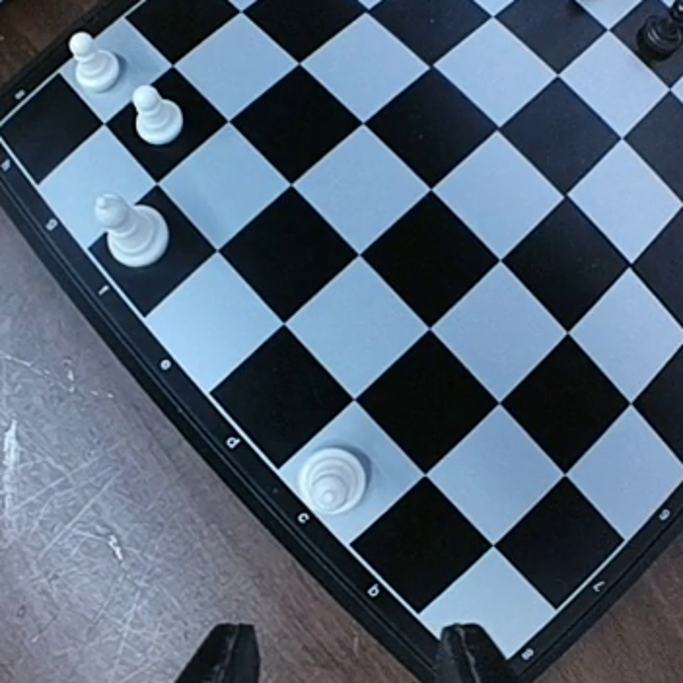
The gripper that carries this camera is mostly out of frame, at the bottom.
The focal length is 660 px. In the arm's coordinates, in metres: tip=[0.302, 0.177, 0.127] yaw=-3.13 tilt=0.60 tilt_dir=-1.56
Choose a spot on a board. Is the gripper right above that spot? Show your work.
Board: at (485, 257)
Going straight down, the gripper lands at: (346, 549)
Error right in the picture ~ 0.046 m
Error up in the picture ~ 0.088 m
Picture right, in the arm's axes = (cos(yaw), sin(yaw)) = (cos(-3.13), sin(-3.13)) = (-1.000, -0.012)
Picture up, in the arm's axes = (-sin(yaw), cos(yaw)) = (0.012, -1.000)
Move = error right * picture right + error up * picture up = 0.046 * (-1.000, -0.012) + 0.088 * (0.012, -1.000) = (-0.045, -0.089) m
Goal = tip + move = (0.302, 0.177) + (-0.045, -0.089) = (0.257, 0.088) m
Length of the move = sqrt((-0.045)**2 + (-0.089)**2) = 0.100 m
Lined up (within 0.02 m)? 0.100 >= 0.02, so no
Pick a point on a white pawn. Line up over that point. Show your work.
White pawn: at (139, 234)
Going straight down, the gripper lands at: (346, 549)
Error right in the picture ~ -0.061 m
Error up in the picture ~ 0.096 m
Picture right, in the arm's axes = (cos(yaw), sin(yaw)) = (cos(-3.13), sin(-3.13)) = (-1.000, -0.012)
Picture up, in the arm's axes = (-sin(yaw), cos(yaw)) = (0.012, -1.000)
Move = error right * picture right + error up * picture up = -0.061 * (-1.000, -0.012) + 0.096 * (0.012, -1.000) = (0.062, -0.095) m
Goal = tip + move = (0.302, 0.177) + (0.062, -0.095) = (0.364, 0.082) m
Length of the move = sqrt(0.062**2 + (-0.095)**2) = 0.113 m
Already lined up (within 0.02 m)? 0.113 >= 0.02, so no
